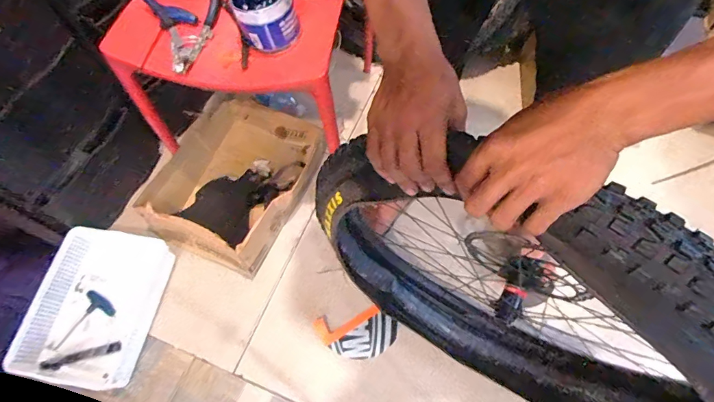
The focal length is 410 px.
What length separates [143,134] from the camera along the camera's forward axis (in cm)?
107.7

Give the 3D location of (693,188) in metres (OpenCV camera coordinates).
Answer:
(0.920, -0.033, 1.130)

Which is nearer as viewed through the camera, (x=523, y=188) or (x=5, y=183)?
(x=523, y=188)

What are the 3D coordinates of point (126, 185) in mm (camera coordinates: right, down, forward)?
(-606, -41, 1084)

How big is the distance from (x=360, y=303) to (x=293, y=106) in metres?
0.572

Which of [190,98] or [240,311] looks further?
[190,98]

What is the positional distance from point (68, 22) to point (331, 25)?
1.704 ft

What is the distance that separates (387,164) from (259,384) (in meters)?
0.694

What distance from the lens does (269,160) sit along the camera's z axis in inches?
44.42

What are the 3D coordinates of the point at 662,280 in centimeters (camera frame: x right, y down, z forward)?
(22.9, 5.9, 31.0)

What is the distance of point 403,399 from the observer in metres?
0.867

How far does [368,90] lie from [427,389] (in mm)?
836

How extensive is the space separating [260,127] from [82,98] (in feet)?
1.250

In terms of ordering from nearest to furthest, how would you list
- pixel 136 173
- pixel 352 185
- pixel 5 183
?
pixel 352 185
pixel 5 183
pixel 136 173

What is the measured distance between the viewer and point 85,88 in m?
0.883

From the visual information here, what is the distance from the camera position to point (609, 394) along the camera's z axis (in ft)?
2.307

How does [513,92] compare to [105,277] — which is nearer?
[105,277]

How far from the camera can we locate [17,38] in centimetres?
70.6

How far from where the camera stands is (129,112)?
101.3 centimetres

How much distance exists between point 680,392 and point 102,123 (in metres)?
1.221

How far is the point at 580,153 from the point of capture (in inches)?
12.09

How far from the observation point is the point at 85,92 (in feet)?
2.916

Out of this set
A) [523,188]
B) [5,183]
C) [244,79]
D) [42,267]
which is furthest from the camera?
[42,267]
